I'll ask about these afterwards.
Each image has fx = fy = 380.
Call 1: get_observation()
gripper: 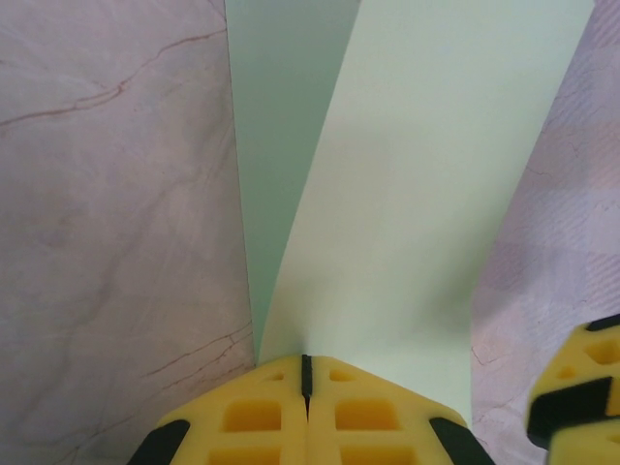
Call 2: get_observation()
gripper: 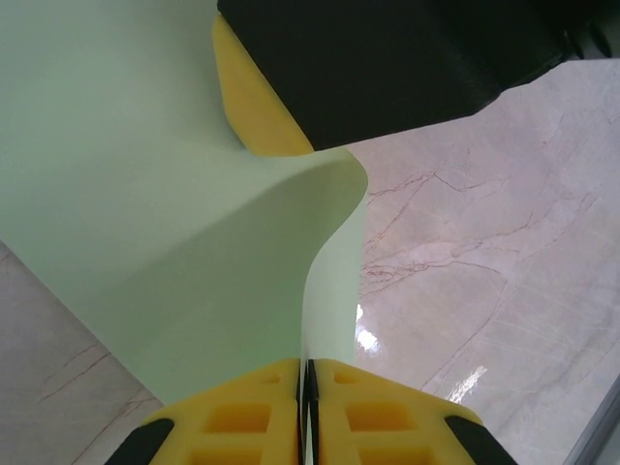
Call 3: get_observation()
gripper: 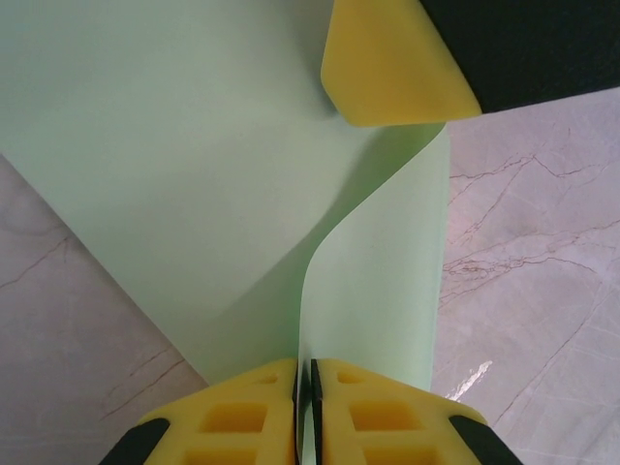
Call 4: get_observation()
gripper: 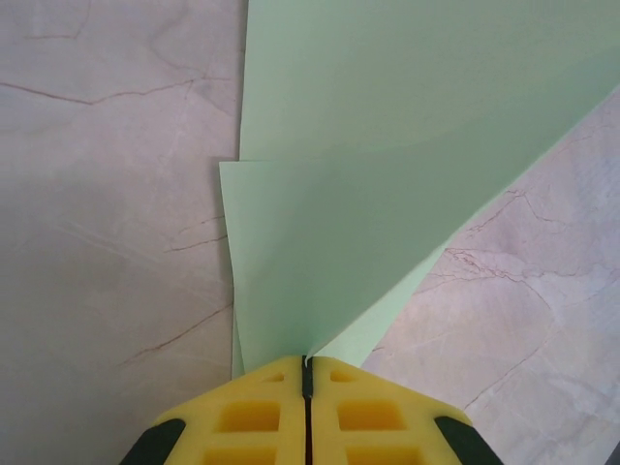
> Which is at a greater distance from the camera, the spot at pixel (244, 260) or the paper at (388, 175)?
the paper at (388, 175)
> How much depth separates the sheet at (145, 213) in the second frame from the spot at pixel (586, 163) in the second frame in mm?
100 mm
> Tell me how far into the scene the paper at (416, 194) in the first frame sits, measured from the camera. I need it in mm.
122 mm
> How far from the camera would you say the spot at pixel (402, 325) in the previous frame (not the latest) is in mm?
109 mm
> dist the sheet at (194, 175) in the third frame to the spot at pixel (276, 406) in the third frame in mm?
51 mm
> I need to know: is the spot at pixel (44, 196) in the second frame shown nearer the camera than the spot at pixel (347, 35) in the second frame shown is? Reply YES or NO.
NO
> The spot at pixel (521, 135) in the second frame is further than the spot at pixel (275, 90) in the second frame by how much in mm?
103 mm
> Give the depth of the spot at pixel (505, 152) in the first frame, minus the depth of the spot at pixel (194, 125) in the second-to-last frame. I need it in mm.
80 mm
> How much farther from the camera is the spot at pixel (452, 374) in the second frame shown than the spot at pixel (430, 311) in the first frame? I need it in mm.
24 mm
